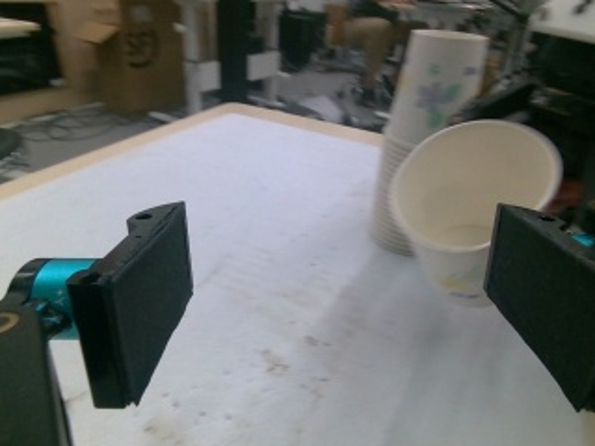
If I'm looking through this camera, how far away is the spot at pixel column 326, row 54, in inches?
144.9 in
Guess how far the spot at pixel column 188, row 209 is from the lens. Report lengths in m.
0.405 m
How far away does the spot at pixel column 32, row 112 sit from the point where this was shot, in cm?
235.3 cm
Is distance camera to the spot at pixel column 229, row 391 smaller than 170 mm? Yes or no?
No
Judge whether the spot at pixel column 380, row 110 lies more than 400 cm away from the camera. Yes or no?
No
